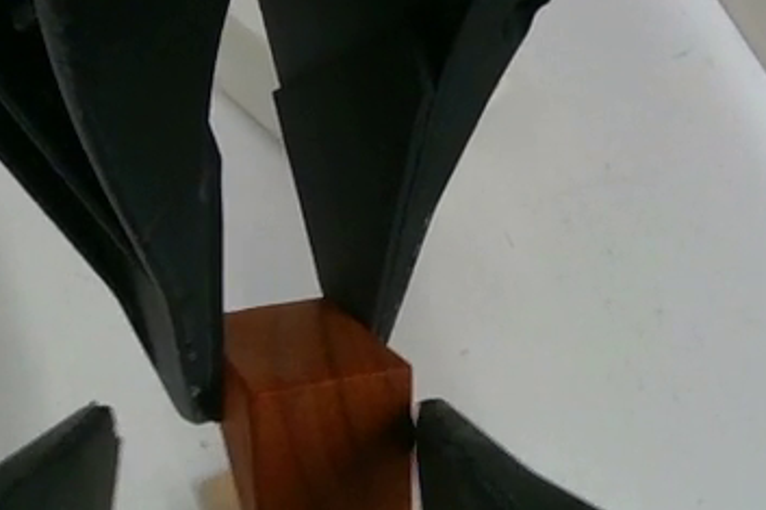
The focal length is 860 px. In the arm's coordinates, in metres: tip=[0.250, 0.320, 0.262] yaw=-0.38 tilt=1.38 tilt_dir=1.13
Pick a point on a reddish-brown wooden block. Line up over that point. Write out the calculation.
Reddish-brown wooden block: pixel (317, 404)
Where the gripper would land: (265, 422)
Offset right in the image ~ 0.008 m
Offset up in the image ~ 0.002 m
Image right, in the arm's axes = (cos(yaw), sin(yaw)) = (cos(-0.38), sin(-0.38)) = (0.929, -0.371)
Image up, in the arm's axes = (-sin(yaw), cos(yaw)) = (0.371, 0.929)
Move = offset right * image right + offset up * image up = 0.008 * (0.929, -0.371) + 0.002 * (0.371, 0.929) = (0.008, -0.001) m
Target = tip + move = (0.250, 0.320) + (0.008, -0.001) = (0.258, 0.319) m
Length of the move = sqrt(0.008**2 + (-0.001)**2) = 0.008 m
Lined up already (within 0.02 m)? 0.008 < 0.02, so yes
